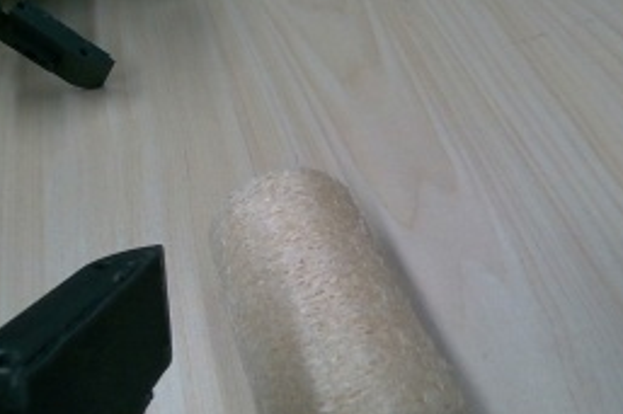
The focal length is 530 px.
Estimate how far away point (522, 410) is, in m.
0.155
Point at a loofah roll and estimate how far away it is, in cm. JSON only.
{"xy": [357, 395], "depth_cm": 11.2}
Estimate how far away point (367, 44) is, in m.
0.247
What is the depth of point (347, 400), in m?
0.112
